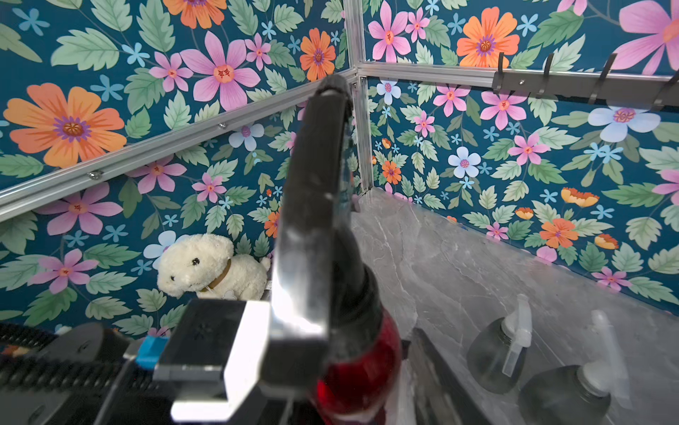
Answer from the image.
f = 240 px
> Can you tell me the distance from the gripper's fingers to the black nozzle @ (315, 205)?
Close to 70 mm.
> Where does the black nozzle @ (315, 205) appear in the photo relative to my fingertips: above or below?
In the photo, the black nozzle @ (315, 205) is above the fingertips.
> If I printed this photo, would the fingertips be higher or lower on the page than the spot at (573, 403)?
The fingertips are higher in the photo.
